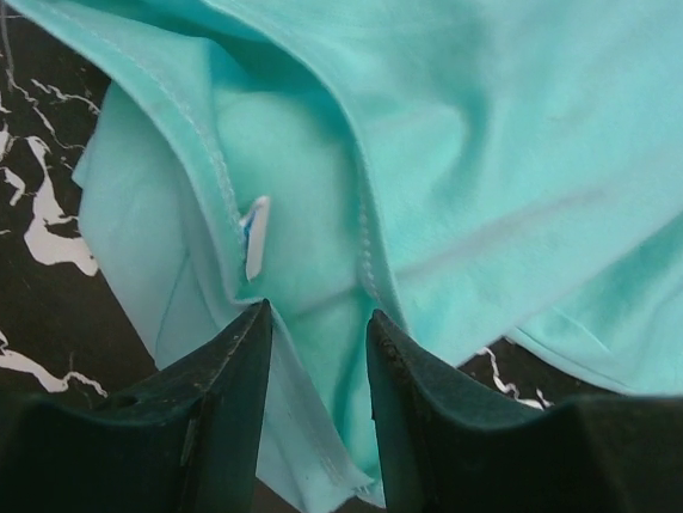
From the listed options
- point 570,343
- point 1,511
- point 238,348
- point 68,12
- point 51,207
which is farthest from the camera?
point 570,343

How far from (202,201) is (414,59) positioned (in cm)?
8.7

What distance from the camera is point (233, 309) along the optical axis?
15.0 centimetres

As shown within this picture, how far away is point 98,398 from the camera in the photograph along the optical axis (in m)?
0.19

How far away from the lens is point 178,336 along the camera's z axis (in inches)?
6.55

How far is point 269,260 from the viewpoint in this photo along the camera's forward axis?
151 mm

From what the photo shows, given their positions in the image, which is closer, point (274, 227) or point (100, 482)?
point (100, 482)

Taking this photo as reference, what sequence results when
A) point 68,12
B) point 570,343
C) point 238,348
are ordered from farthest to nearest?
point 570,343, point 68,12, point 238,348

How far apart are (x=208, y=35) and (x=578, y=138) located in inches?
5.05

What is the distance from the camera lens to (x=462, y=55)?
0.16 meters

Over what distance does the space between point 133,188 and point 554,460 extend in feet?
0.51

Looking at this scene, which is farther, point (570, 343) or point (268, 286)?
point (570, 343)

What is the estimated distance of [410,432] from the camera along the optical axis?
75 mm

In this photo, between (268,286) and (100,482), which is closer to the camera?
(100,482)

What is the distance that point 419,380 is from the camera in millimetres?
87

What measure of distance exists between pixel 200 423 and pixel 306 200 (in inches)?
3.65

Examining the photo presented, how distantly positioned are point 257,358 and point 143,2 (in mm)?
127

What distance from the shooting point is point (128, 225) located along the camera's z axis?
16.1cm

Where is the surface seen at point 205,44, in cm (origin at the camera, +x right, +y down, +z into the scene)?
(-4.3, -6.7, 14.6)

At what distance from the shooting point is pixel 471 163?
0.15 meters

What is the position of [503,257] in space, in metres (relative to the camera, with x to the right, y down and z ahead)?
(0.057, 0.000, 0.168)

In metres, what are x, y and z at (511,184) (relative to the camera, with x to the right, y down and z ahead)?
(0.054, -0.023, 0.152)

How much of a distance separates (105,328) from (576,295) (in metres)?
0.20
